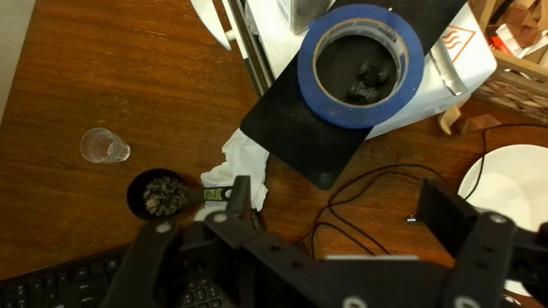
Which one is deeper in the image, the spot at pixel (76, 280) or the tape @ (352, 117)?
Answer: The spot at pixel (76, 280).
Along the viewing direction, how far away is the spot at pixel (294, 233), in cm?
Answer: Somewhere near 49.4 cm.
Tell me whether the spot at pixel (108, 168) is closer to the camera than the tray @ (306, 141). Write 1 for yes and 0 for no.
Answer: 0
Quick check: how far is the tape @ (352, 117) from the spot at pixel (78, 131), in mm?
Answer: ~475 mm
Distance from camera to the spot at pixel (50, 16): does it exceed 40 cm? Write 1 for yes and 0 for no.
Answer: 1
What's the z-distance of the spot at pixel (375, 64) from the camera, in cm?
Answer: Estimated at 29.5 cm.
